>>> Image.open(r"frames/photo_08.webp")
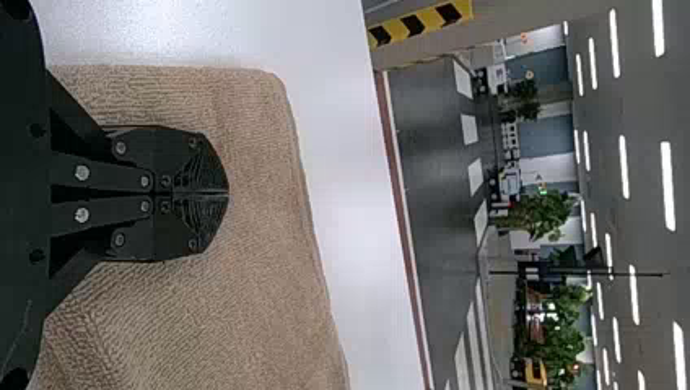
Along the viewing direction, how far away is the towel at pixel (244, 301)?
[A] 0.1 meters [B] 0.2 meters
[B]
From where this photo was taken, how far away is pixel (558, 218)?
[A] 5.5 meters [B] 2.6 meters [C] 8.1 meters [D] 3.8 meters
[C]
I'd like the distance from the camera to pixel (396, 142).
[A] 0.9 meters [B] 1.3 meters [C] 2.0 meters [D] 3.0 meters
[D]
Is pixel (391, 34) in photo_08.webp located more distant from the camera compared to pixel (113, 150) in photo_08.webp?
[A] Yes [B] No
[A]
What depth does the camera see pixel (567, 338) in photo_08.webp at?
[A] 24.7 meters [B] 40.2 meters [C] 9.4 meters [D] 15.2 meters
[C]
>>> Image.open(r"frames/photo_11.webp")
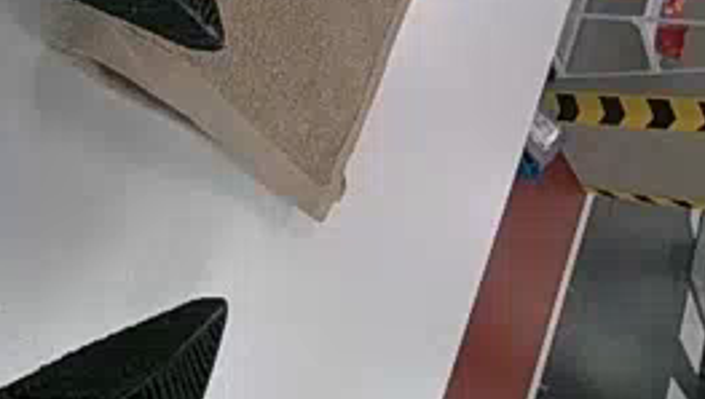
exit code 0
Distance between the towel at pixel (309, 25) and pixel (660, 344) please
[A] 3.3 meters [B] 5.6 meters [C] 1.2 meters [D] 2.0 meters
[B]
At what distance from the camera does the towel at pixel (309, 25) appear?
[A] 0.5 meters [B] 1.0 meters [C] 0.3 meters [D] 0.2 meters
[C]
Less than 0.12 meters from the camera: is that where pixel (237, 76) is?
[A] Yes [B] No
[B]
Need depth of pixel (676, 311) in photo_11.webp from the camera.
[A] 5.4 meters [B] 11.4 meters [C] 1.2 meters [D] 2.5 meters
[A]
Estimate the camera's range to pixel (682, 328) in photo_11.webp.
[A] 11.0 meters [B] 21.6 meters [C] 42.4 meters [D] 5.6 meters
[D]
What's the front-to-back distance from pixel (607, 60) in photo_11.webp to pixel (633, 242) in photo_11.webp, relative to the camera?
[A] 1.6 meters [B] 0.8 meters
[A]
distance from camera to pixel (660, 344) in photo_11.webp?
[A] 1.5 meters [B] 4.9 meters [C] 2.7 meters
[B]
